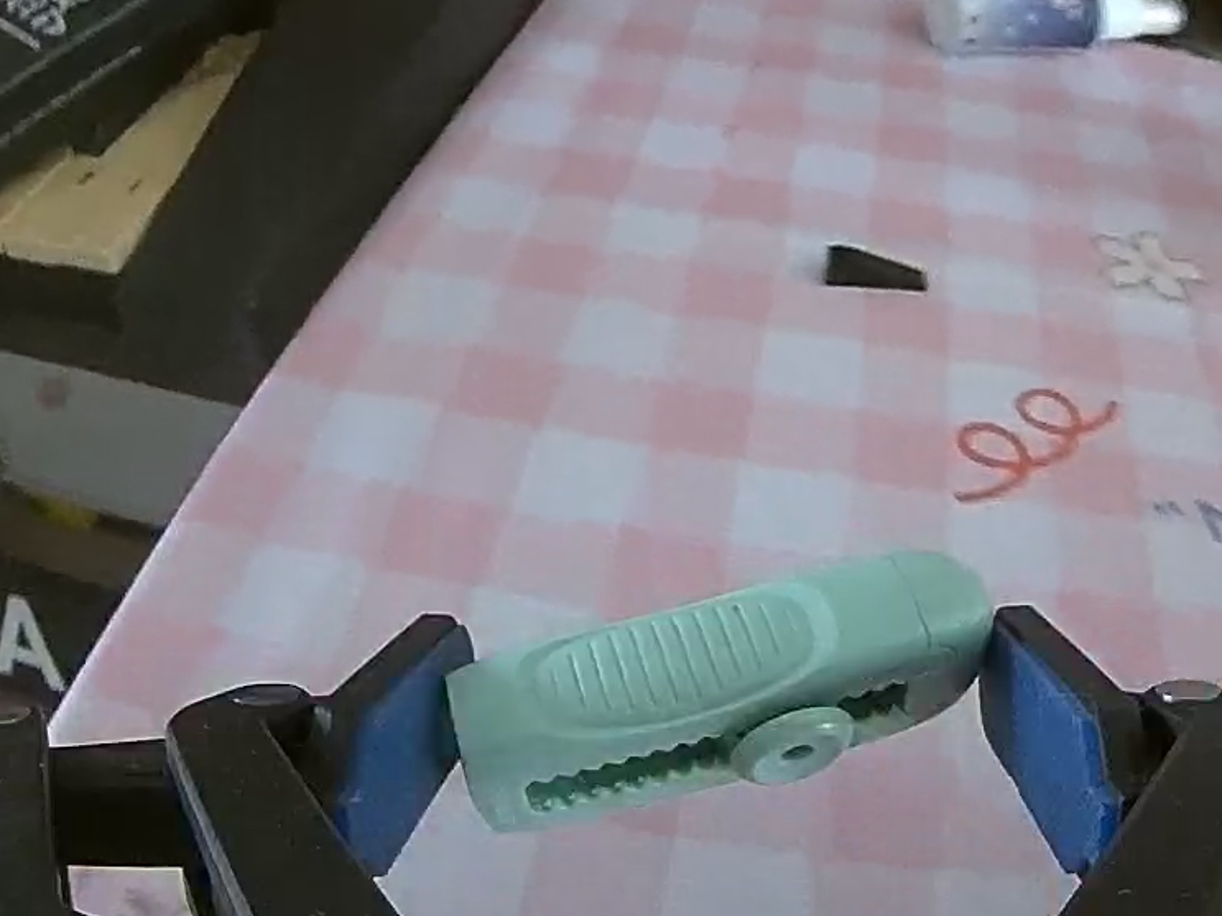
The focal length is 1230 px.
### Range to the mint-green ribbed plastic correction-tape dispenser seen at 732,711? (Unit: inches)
Depth: 4.8in.

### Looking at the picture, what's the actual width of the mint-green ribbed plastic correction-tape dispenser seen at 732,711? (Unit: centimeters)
The mint-green ribbed plastic correction-tape dispenser seen at 732,711: about 2.1cm.

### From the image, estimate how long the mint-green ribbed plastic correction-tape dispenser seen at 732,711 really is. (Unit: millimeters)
Maybe 58mm.

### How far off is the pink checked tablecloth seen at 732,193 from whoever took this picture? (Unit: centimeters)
Looks like 40.1cm.

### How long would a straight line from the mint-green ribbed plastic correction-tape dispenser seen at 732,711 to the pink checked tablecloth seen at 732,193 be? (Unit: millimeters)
It's about 292mm.

